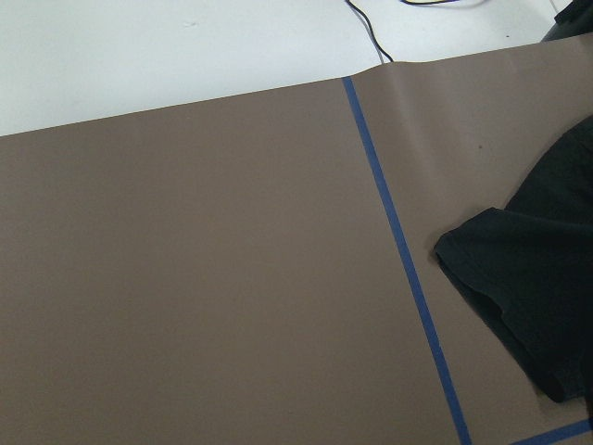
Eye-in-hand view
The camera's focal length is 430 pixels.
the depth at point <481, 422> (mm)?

383

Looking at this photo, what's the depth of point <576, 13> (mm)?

557

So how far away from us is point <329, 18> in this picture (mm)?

639

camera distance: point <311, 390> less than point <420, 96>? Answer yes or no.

Yes

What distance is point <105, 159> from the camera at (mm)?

435

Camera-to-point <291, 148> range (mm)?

452

